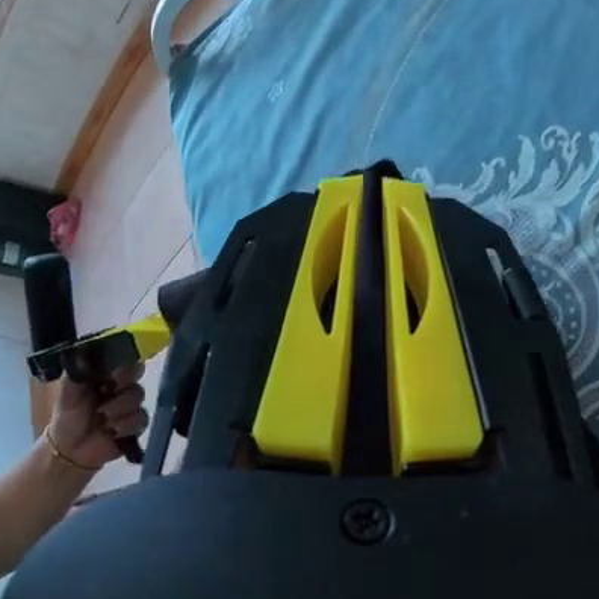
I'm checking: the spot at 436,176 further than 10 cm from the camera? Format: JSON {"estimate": true}
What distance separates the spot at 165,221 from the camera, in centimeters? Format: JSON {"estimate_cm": 221.6}
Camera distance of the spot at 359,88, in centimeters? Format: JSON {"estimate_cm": 40.3}
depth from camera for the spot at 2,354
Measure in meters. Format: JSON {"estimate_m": 3.536}
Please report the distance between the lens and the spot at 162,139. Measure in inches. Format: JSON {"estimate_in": 94.1}
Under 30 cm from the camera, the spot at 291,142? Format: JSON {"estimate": false}
